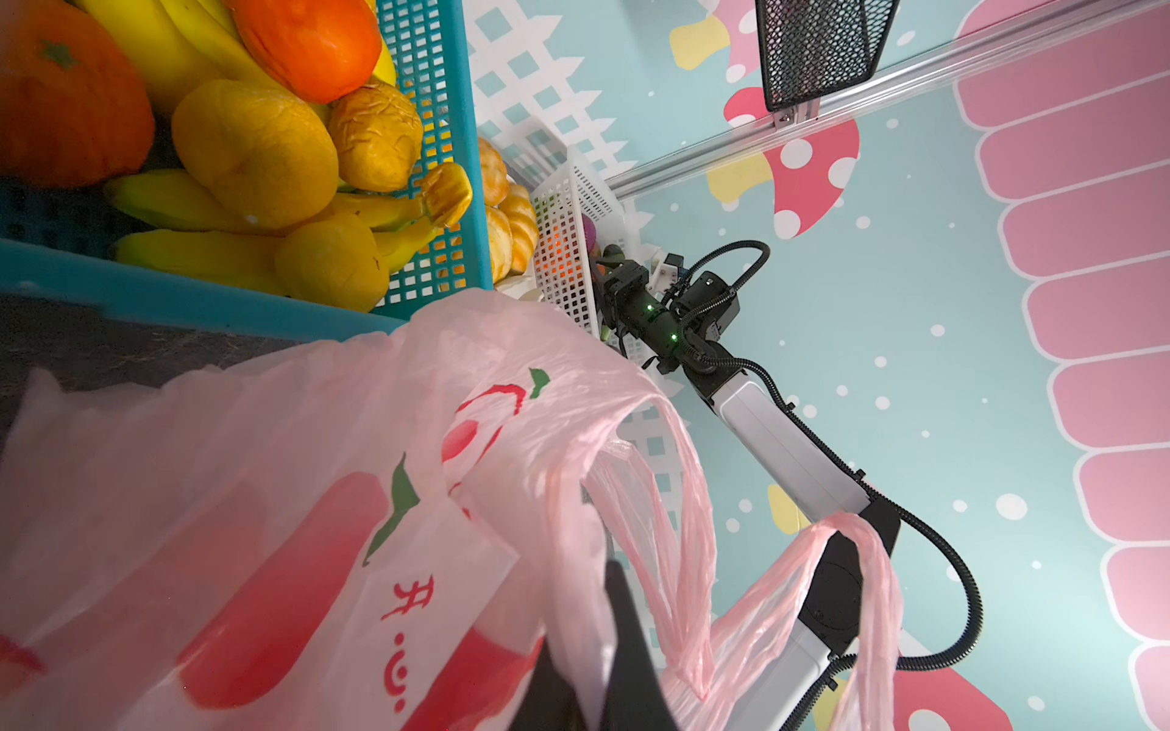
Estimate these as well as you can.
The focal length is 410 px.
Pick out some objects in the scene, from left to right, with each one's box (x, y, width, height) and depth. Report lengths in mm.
yellow banana: [76, 0, 148, 116], 195 mm
yellow banana: [105, 169, 320, 66], 197 mm
yellow banana: [115, 230, 173, 66], 217 mm
yellow banana: [158, 0, 173, 125], 226 mm
yellow lemon: [172, 80, 166, 149], 198 mm
orange pumpkin: [228, 0, 154, 104], 235 mm
yellow lemon: [274, 214, 115, 98], 227 mm
yellow lemon: [328, 82, 95, 110], 264 mm
yellow banana: [366, 0, 31, 87], 310 mm
yellow banana: [374, 218, 69, 56], 296 mm
white plastic basket: [531, 150, 95, 188], 548 mm
black mesh basket: [756, 0, 142, 111], 343 mm

